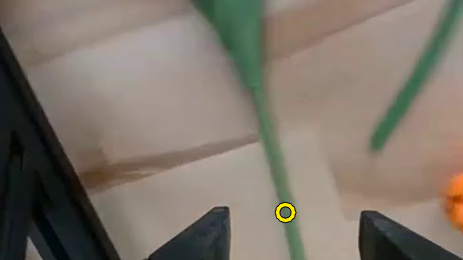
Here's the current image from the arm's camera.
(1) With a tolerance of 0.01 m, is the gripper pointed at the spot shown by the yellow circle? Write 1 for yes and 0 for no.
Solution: 0
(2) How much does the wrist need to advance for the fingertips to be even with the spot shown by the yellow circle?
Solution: 0.056 m
